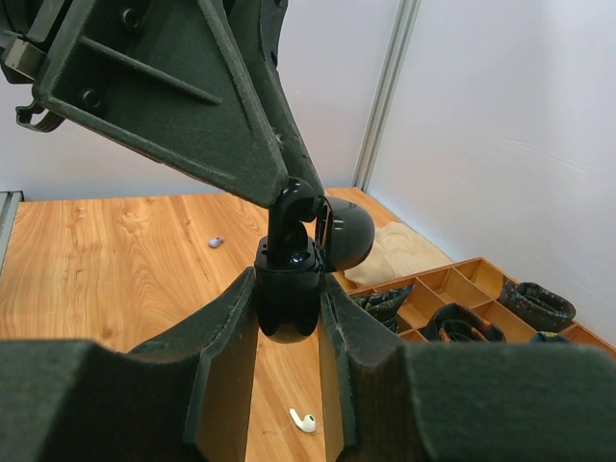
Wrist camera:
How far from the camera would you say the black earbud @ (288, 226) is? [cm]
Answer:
11.1 centimetres
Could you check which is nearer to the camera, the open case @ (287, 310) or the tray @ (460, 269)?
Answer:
the open case
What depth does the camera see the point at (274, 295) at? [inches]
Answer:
4.3 inches
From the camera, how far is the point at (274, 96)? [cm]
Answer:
13.2 centimetres
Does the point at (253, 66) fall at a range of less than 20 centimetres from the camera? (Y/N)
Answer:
Y
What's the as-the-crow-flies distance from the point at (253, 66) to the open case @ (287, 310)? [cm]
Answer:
8.4 centimetres
